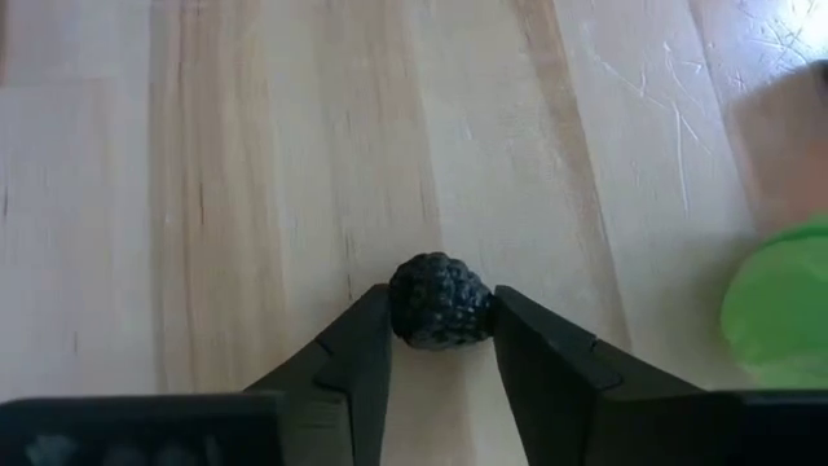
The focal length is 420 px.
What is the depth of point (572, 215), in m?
0.12
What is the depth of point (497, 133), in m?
0.12
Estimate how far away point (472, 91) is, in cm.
12.4
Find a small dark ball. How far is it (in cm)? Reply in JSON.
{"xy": [437, 291], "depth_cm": 9.8}
